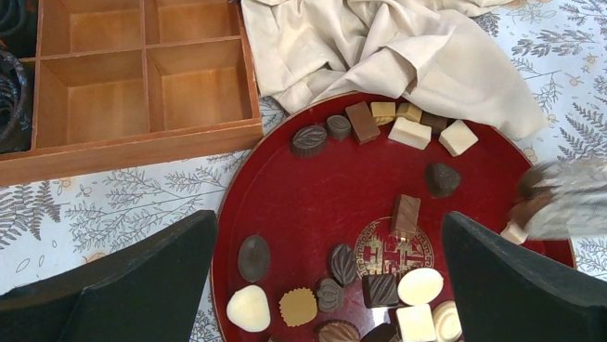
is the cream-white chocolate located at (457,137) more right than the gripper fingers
yes
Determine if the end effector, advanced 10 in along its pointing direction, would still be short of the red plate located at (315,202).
no
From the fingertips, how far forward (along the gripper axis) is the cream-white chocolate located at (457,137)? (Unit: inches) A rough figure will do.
7 in
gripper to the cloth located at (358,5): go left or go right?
right
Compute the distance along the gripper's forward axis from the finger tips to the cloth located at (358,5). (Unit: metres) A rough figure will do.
0.29 m
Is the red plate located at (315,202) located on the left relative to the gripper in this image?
yes
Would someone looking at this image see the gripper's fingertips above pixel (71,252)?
yes
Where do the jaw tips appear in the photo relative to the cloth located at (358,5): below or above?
below
